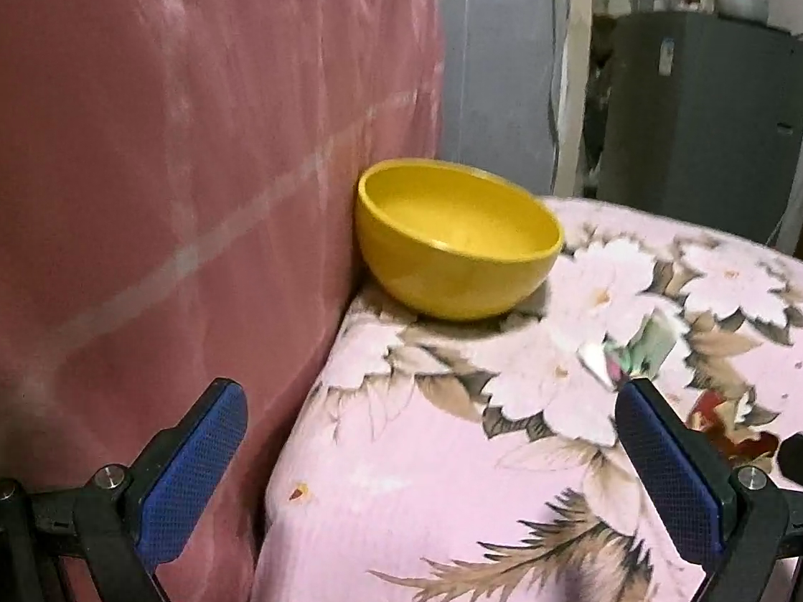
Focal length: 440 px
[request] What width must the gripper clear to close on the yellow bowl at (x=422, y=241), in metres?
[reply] 0.116 metres
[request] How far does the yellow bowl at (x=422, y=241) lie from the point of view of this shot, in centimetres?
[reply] 22.5 centimetres
